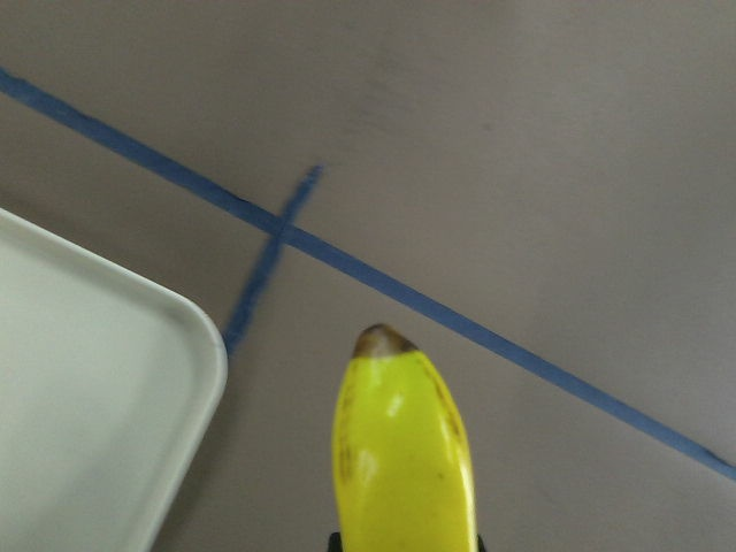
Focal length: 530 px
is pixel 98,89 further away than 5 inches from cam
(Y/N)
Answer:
Y
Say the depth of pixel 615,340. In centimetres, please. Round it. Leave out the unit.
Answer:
32
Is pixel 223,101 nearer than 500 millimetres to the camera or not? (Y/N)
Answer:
Y
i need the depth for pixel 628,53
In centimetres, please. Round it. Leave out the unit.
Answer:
34
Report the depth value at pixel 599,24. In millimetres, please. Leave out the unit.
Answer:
335
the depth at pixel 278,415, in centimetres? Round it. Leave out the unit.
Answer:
26
